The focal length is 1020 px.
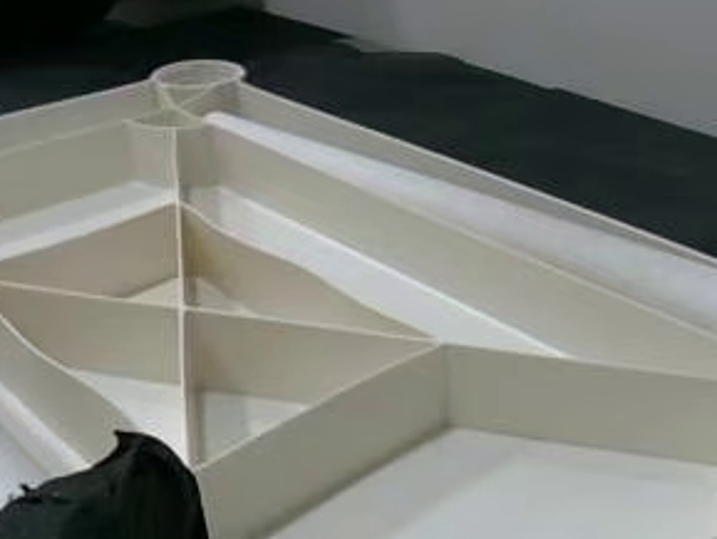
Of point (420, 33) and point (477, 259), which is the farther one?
point (420, 33)

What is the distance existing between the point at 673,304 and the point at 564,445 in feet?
0.23

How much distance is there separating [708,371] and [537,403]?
0.06 m

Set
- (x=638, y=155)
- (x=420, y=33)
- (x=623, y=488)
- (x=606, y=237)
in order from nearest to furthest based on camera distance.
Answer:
(x=623, y=488), (x=606, y=237), (x=638, y=155), (x=420, y=33)

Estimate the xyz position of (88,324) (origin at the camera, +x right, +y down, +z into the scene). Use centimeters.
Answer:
(-9.8, 2.1, 37.4)

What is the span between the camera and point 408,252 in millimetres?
443

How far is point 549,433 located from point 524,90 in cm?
40.1

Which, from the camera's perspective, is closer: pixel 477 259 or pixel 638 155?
pixel 477 259

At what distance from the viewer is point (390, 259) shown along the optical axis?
449 mm

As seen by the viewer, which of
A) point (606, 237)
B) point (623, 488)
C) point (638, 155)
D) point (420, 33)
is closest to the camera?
point (623, 488)

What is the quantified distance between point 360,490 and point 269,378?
59 mm

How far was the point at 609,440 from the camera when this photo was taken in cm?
33.3

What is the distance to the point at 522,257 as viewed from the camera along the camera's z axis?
0.40 m

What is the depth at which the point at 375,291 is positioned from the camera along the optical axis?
1.414 feet

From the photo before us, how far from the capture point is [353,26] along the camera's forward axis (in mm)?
826

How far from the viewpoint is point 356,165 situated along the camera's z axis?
49.1cm

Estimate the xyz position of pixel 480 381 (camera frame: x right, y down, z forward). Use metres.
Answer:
(0.042, 0.039, 0.344)

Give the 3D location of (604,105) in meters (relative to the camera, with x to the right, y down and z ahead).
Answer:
(0.163, -0.108, 0.672)

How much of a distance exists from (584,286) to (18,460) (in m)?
0.21

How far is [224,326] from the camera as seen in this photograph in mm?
361

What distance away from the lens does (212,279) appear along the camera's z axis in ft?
1.43

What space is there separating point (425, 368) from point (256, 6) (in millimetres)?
610
